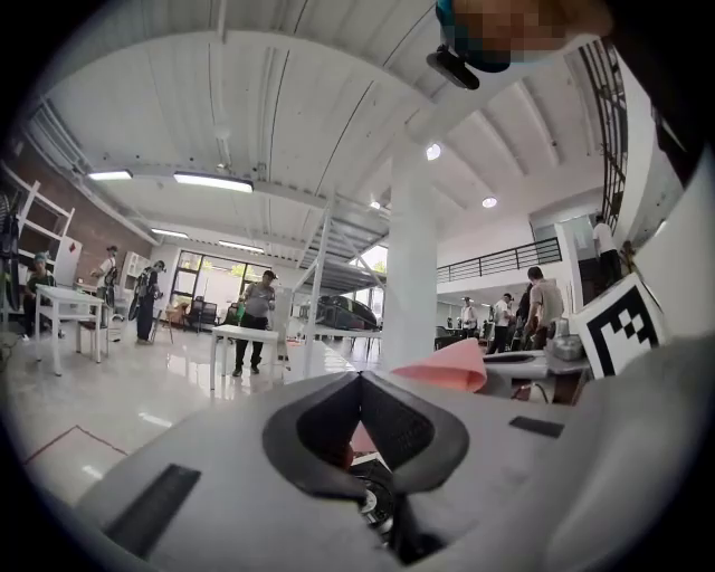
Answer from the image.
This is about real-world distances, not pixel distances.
Between the spot at (429,257) and the spot at (272,172), the distance is 241 centimeters.
Judging by eye, the spot at (272,172) is 196 centimeters from the camera.
Seen from the camera, the spot at (286,258) lies at a depth of 528 centimeters.
Measured point to point, the spot at (422,332) and the spot at (361,225) are 97 centimeters apart.
Measured from the camera, the closer of the spot at (422,332) and the spot at (303,141) is the spot at (422,332).
